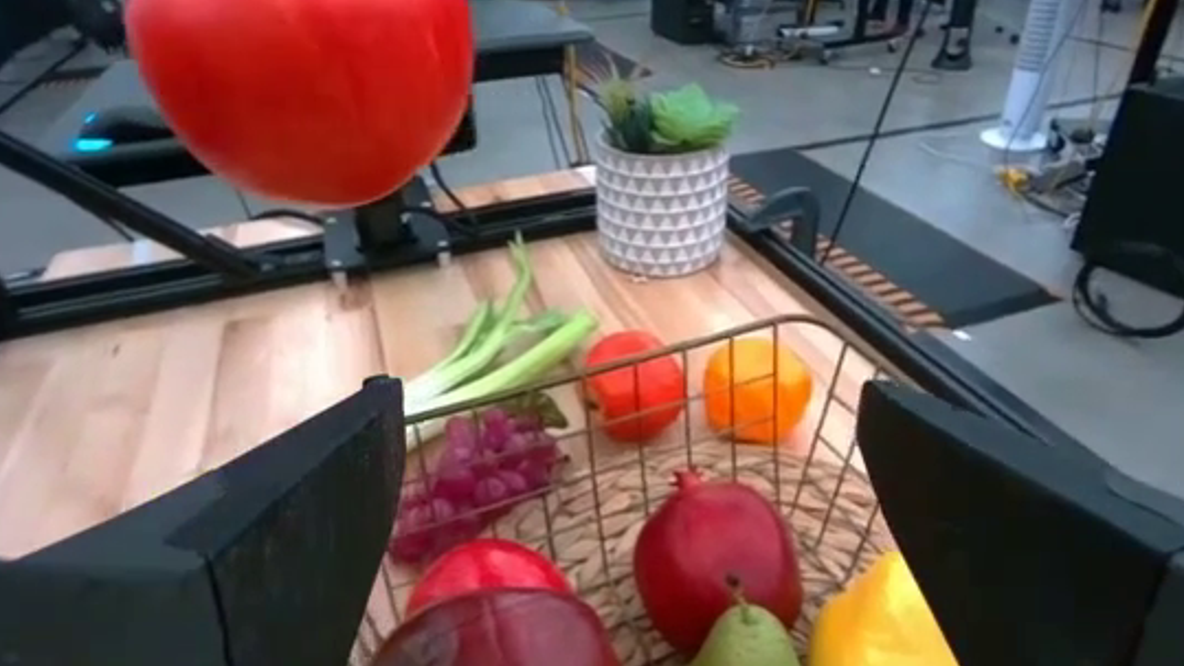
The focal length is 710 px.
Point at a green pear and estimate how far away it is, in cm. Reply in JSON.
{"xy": [750, 634], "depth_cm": 26.7}
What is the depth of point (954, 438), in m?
0.09
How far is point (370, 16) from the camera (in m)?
0.14
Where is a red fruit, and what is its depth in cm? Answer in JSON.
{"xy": [717, 535], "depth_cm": 32.9}
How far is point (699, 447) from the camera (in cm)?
49.2
